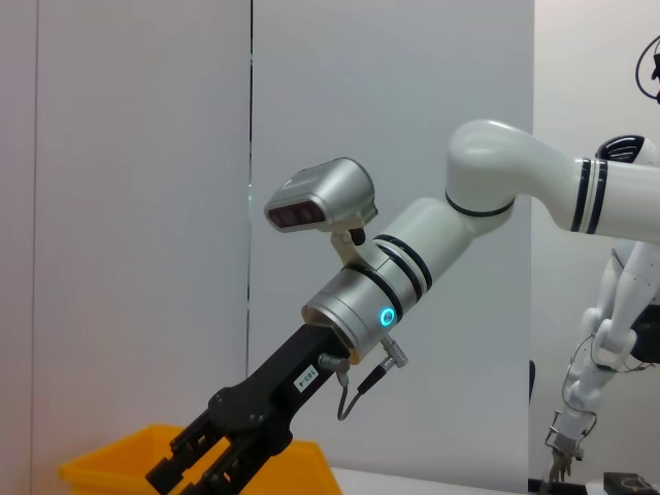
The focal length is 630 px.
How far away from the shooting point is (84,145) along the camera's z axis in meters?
0.620

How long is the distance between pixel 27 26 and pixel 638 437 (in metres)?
2.582

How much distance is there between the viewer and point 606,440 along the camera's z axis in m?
2.495

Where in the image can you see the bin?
(114, 468)

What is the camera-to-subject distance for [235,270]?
35.67 inches

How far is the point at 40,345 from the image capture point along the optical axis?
572 millimetres

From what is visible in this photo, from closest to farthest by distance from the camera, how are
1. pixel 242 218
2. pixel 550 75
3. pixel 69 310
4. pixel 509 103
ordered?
pixel 69 310 < pixel 509 103 < pixel 242 218 < pixel 550 75

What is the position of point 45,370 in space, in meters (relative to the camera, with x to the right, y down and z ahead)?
(-0.253, 0.111, 0.579)

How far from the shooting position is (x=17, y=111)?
547 mm

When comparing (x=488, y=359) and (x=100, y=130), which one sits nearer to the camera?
(x=100, y=130)

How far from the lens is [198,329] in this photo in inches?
32.11

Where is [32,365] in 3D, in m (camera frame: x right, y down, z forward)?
(-0.259, 0.103, 0.565)

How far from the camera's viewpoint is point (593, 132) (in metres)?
2.408

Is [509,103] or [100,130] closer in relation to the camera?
[100,130]

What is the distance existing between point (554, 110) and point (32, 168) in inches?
88.87

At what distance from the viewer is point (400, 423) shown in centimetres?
87.5

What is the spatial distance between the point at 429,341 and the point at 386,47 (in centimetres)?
41.2

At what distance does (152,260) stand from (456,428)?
1.505ft
